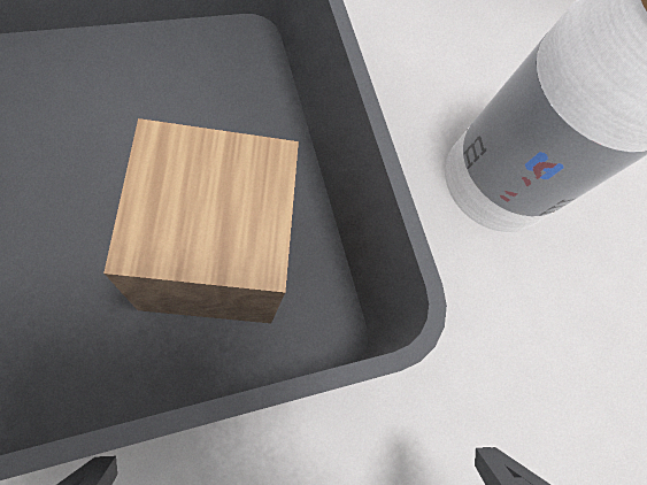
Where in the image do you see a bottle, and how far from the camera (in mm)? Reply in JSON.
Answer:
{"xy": [572, 108], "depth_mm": 118}

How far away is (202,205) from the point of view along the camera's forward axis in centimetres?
11.0

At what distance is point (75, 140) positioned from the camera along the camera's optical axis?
152 millimetres

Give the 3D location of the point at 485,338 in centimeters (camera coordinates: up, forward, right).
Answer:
(-3.2, 15.8, 5.4)

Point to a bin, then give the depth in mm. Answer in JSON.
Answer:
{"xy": [56, 192], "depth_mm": 145}

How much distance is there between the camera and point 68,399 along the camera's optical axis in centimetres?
12.6

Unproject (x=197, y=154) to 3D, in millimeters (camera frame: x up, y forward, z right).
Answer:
(21, 114, -31)

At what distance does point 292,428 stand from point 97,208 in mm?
90

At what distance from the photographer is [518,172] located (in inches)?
5.61

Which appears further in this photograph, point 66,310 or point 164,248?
point 66,310

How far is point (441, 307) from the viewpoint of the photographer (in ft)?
0.34

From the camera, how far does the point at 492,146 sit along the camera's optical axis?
146 mm

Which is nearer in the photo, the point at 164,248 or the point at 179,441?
the point at 164,248

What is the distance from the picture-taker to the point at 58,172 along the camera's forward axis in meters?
0.15

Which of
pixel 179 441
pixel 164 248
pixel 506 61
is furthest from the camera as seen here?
pixel 506 61

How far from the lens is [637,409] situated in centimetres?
15.9

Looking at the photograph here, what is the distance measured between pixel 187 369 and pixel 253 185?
59 mm

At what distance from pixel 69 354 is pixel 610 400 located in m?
0.17

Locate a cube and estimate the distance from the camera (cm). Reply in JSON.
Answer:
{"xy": [203, 222], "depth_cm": 10.9}

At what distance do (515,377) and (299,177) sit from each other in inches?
3.84
